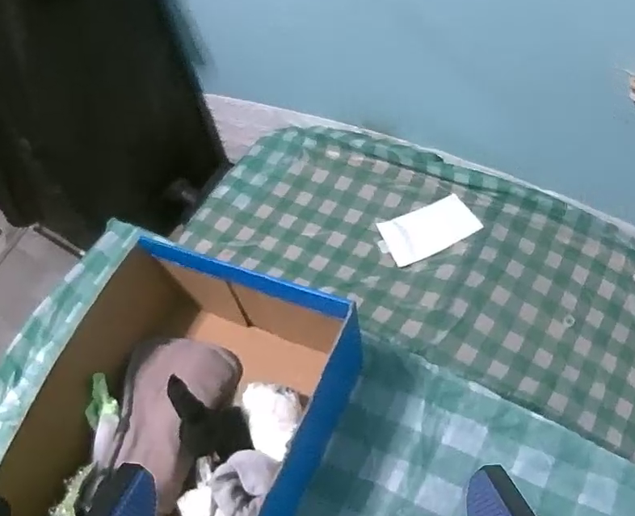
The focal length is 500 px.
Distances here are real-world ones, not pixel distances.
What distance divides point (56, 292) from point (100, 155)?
618mm

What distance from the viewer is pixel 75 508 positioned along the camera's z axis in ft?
1.102

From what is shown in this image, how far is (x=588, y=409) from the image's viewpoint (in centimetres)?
70.6

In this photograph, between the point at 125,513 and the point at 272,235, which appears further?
the point at 272,235

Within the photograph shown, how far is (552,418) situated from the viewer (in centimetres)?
70.0

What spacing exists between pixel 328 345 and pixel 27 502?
32.5 cm

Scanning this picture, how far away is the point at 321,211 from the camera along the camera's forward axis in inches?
41.95

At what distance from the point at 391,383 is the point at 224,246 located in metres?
0.661

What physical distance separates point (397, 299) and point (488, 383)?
0.231m

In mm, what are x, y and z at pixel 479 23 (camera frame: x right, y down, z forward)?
(267, -406, 745)

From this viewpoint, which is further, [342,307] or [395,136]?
[395,136]

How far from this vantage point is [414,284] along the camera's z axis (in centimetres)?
91.1

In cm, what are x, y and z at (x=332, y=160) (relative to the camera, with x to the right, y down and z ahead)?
(3.4, -22.6, 113.3)

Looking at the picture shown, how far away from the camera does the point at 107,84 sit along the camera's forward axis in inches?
40.16

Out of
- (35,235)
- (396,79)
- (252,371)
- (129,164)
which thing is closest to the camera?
(252,371)

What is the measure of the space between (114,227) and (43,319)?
0.157 metres

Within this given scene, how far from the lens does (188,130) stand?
1.318 metres

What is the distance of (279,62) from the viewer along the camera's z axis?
108.0 centimetres

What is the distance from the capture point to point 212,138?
55.70 inches

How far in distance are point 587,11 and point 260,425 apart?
725 mm

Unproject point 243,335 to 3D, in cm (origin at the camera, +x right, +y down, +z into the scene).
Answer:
(-7.6, 7.8, 50.1)

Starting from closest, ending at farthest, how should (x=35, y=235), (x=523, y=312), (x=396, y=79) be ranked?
(x=523, y=312) → (x=396, y=79) → (x=35, y=235)
